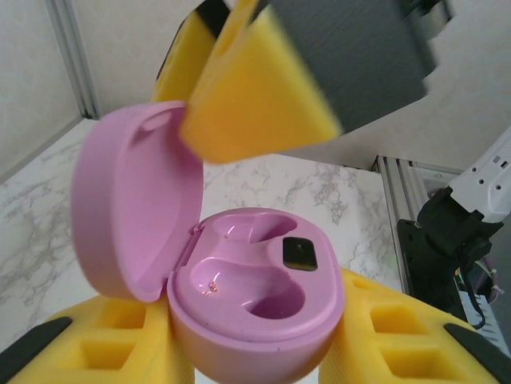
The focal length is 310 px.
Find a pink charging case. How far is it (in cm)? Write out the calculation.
Position in the image: (255, 321)
Opposite edges: (83, 144), (318, 362)
Apparent size = √((318 - 83)² + (362 - 144)²) = 321 px
Real size ≈ 5.9 cm
Distance from the camera = focal length × real size / apparent size = 310 × 5.9 / 321 = 5.7 cm
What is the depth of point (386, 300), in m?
0.066
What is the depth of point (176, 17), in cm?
62.2
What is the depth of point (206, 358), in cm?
5.7
